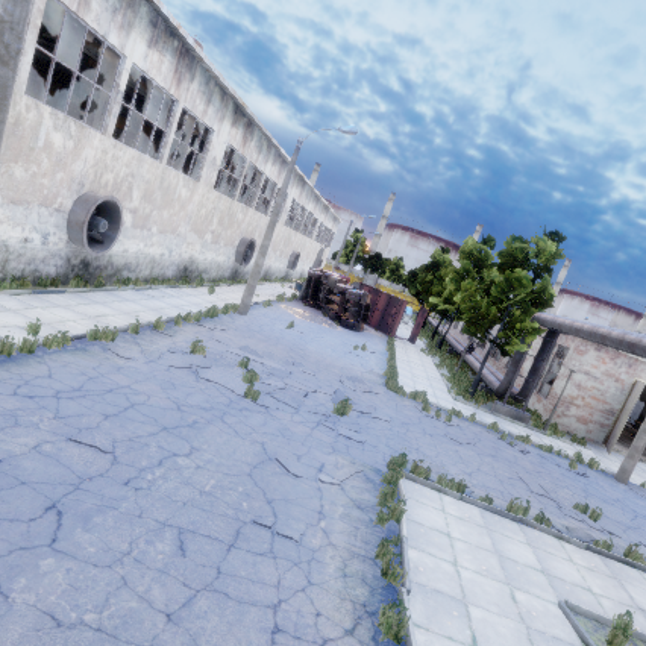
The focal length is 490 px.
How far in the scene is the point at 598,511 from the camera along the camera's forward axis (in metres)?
13.9

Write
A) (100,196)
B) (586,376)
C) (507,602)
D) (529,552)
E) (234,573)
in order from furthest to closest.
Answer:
(586,376) → (100,196) → (529,552) → (507,602) → (234,573)

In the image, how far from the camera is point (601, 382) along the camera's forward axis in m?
24.7

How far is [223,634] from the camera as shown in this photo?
17.3 ft

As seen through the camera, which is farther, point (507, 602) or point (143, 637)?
point (507, 602)

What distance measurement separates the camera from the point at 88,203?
17024mm

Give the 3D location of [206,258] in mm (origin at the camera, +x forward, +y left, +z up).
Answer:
(30136, 6902, 3768)

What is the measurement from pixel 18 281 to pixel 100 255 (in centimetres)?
305

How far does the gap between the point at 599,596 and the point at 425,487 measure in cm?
404

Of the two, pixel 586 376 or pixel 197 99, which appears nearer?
pixel 197 99

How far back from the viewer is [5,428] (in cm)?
786

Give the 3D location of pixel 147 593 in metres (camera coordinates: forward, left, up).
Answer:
(5.51, 1.99, -3.12)

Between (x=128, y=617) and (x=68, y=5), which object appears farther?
(x=68, y=5)

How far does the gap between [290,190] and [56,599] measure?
133 ft

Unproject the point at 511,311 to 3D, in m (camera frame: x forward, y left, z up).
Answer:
(24.92, -9.95, 0.51)

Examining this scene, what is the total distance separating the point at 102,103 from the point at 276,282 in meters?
27.4

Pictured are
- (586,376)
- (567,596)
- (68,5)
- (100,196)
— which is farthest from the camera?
(586,376)

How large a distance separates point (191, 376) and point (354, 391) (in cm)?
657

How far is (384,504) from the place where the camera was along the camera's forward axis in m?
8.83

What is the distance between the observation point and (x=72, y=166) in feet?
53.6

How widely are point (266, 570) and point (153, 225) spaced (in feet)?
62.6

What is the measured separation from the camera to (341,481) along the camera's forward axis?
1003cm

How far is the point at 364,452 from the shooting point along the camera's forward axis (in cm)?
1211
